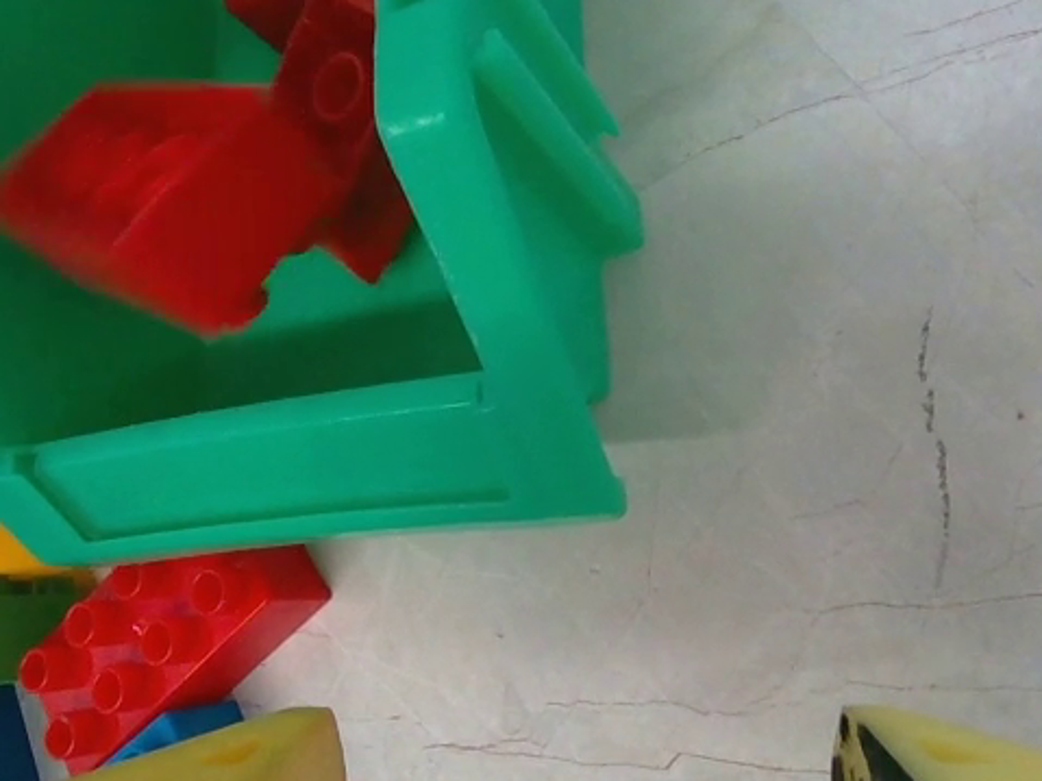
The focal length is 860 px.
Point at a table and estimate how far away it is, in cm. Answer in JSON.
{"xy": [932, 340], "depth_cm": 14.2}
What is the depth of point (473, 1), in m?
0.097
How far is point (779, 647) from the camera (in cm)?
14.4
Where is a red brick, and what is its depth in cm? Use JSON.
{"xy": [172, 642], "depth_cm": 16.7}
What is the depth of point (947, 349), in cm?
14.0
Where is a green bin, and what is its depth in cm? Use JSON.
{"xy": [507, 320], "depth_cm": 10.7}
